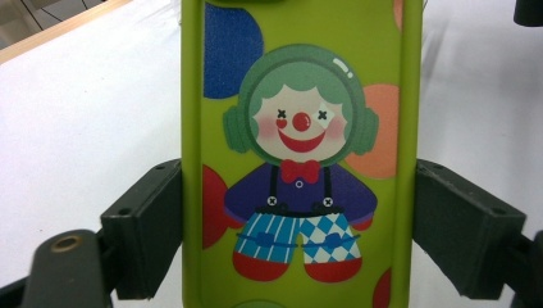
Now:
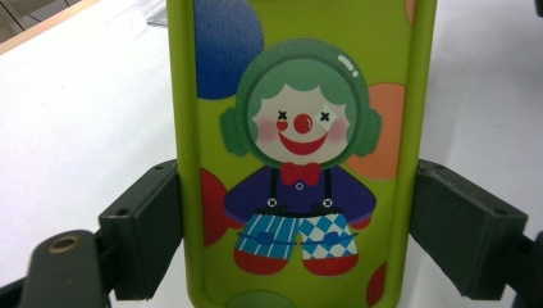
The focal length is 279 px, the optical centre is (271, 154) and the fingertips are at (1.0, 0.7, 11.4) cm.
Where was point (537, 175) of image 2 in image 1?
[536, 177]
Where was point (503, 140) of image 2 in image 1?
[506, 146]
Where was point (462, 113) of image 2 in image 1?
[469, 122]
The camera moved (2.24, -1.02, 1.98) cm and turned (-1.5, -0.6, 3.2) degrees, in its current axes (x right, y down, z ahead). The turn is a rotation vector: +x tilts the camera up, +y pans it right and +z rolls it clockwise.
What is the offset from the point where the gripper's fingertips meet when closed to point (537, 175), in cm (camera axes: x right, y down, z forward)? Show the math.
In image 1: (536, 177)
Lens distortion: small
Without the rotation = (536, 177) rotated by (1.5, 0.6, -3.2) degrees = (542, 155)
Disparity in y = 155 - 175 = -20 px
Pixels from centre = 155 - 154 = 1 px
Depth = (focal length · move down - pixels from centre · move ahead) / disparity = (279 · (-1.02) - 1 · 1.98) / (-20) = (-284.58 - 1.98) / (-20) = -286.56 / (-20) = 14.3 cm
Right of the camera = (x - centre x) · depth / focal length = (537 - 271) · 14.3 / 279 = 13.6 cm
Down from the camera = (y - centre y) · depth / focal length = (175 - 154) · 14.3 / 279 = 1.1 cm
Offset = (right, down, depth) - fingertips = (13.6, 1.1, 14.3) - (1.0, 0.7, 11.4) = (12.6, 0.4, 2.9) cm
Between the fingers? no
